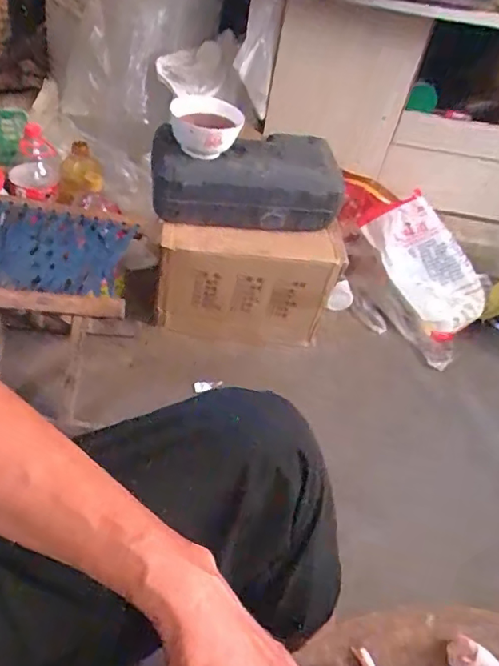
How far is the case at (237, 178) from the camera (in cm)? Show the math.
Endpoints: (151, 172), (345, 188)
Real span ≈ 36.5 cm
Span in pixels = √((345 - 151)² + (188 - 172)²) = 195 px
Focal length ≈ 530 px
Depth = focal length · real span / span in pixels = 530 · 36.5 / 195 = 99.2 cm
